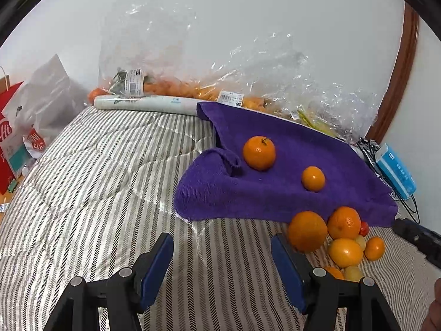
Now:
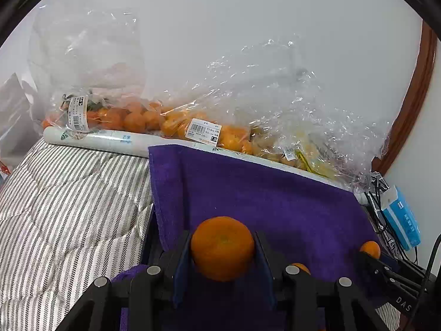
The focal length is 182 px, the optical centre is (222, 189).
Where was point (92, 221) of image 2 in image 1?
[160, 146]
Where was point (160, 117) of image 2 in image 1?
[194, 90]
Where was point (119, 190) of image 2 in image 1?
[176, 131]
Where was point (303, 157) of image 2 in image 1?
[305, 117]
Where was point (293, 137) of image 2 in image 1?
[296, 102]
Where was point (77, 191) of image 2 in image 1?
[141, 133]
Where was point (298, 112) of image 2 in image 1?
[298, 86]
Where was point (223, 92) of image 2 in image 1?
[241, 72]
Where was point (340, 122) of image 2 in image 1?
[332, 92]
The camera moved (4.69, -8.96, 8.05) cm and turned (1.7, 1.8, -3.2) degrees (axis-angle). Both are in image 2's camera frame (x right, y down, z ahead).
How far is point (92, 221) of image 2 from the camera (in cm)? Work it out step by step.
Match in image 1: (160, 146)
Lens distortion: too large to triangulate
Depth by eye ≈ 15.3 cm
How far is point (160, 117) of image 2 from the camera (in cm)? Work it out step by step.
Match in image 1: (194, 90)
Lens distortion: too large to triangulate
Depth by eye ≈ 29.6 cm
